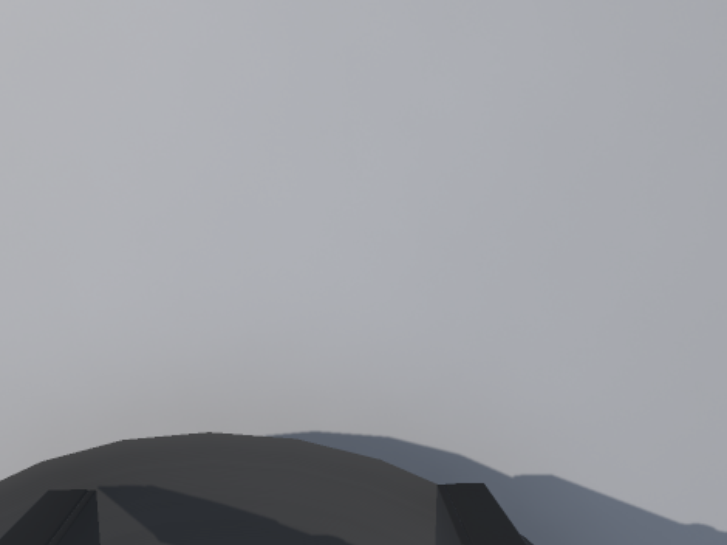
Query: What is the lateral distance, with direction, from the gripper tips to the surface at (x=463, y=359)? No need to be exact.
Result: 2 inches to the right
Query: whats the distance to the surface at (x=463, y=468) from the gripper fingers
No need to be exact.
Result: 2 inches
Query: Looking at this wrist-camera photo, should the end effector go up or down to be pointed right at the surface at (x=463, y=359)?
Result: up
